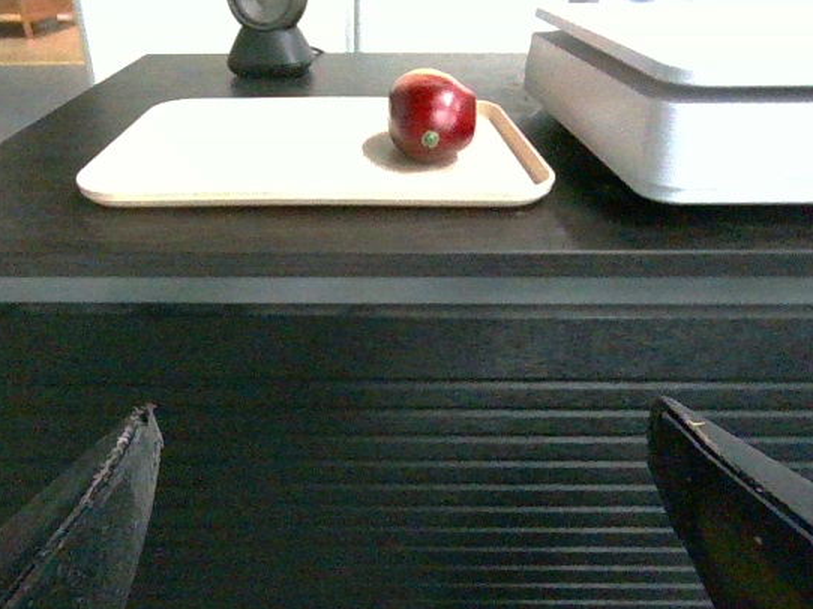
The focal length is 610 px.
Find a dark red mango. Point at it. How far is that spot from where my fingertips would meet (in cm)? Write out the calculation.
Where the fingertips would meet: pixel (400, 425), depth: about 10.0 cm
Dark red mango: pixel (432, 113), depth: about 40.1 cm
Ahead = object depth - fingertip depth = 40.1 - 10.0 = 30.1 cm
Right of the fingertips: about 4.7 cm
Down from the fingertips: about -13.9 cm
Straight-line distance = sqrt(ahead^2 + right^2 + down^2) = sqrt(30.1^2 + 4.7^2 + (-13.9)^2) = 33.5 cm
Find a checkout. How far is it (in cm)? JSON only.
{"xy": [303, 410], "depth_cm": 36.4}
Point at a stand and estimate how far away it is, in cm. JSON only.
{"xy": [267, 15], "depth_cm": 67.6}
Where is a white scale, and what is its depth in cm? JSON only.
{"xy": [678, 98], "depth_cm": 31.0}
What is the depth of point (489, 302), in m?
0.343
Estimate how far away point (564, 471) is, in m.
0.388
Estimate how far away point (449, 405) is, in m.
0.364
